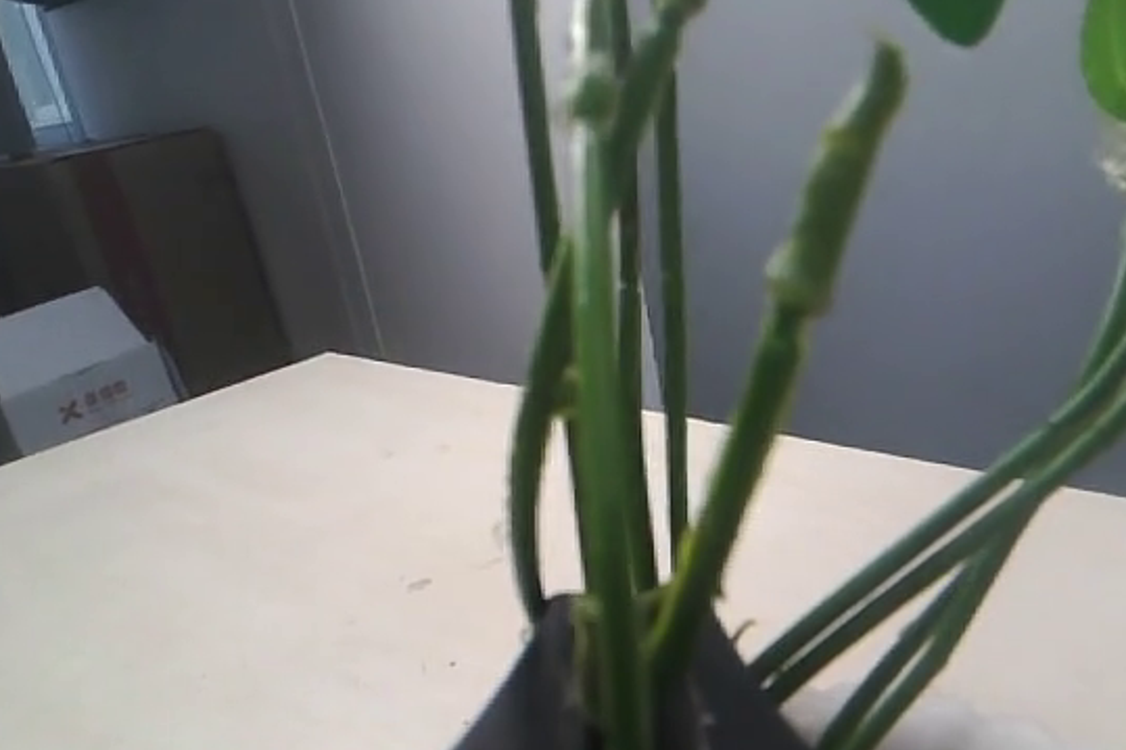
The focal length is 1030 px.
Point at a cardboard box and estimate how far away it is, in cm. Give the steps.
Location: (132, 218)
Edges: (19, 302), (249, 227)
Span in the image = √((249 − 19)² + (302 − 227)²) = 242 px
Physical span ≈ 41.0 cm
Distance = focal length × physical span / span in the image = 1030 × 41.0 / 242 = 174.5 cm
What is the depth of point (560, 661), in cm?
9.8
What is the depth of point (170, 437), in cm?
67.0
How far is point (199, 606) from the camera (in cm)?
44.0
